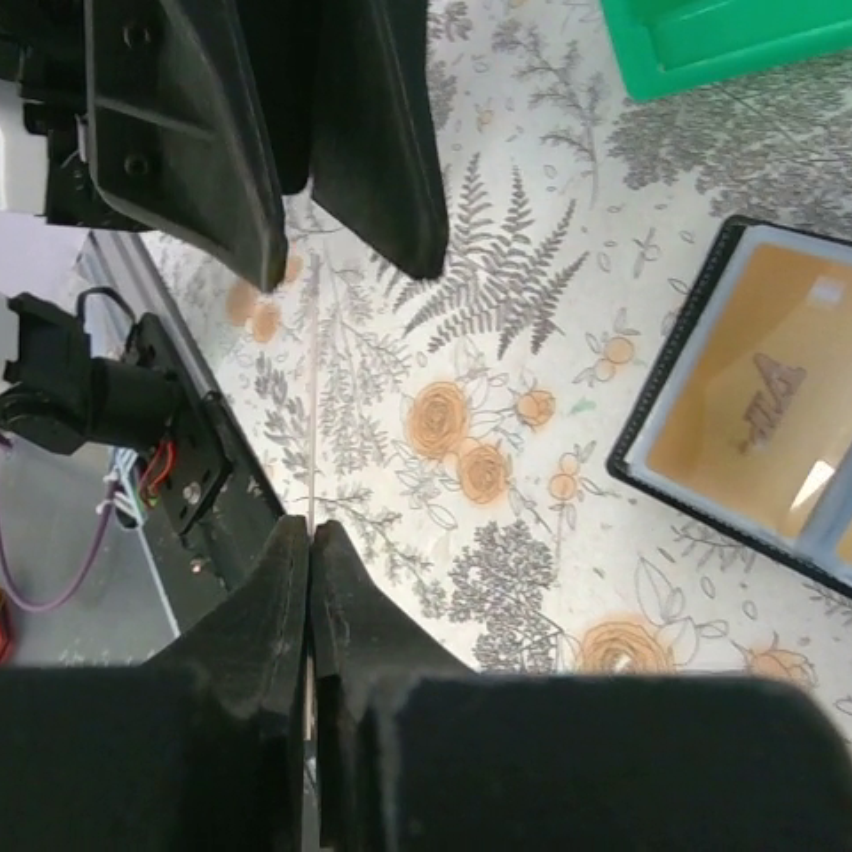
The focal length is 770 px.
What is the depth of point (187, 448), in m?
0.54
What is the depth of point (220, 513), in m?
0.51
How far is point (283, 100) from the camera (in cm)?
20.7
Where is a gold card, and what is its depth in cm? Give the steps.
Location: (815, 329)
Opposite edges: (723, 506), (844, 263)
Size in the image = sqrt((844 - 723)^2 + (506 - 263)^2) = 271 px
Actual size: about 8.5 cm
Distance = focal length * actual size / size in the image = 770 * 8.5 / 271 = 24.2 cm
